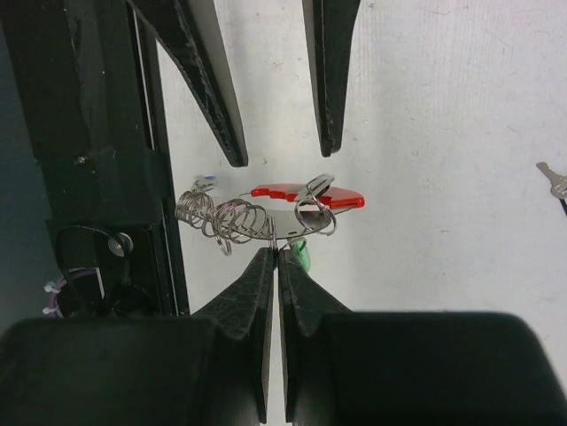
### Give the depth of the surface at column 50, row 287 relative to the camera.
1) 43.4 centimetres
2) 71.5 centimetres
1

### Give the depth of the surface at column 503, row 275 relative to the camera.
1) 27.5 centimetres
2) 42.0 centimetres
2

### Give the depth of the surface at column 136, row 56 relative to the camera.
1) 22.9 centimetres
2) 36.5 centimetres
3) 14.4 centimetres
2

### Give the depth of the surface at column 502, row 25 relative to the camera.
1) 34.6 centimetres
2) 68.6 centimetres
1

### Give the depth of the surface at column 232, row 136 relative to the camera.
1) 11.1 centimetres
2) 5.7 centimetres
1

### Give the depth of the surface at column 373, row 101 relative to the camera.
1) 71.8 centimetres
2) 36.9 centimetres
2

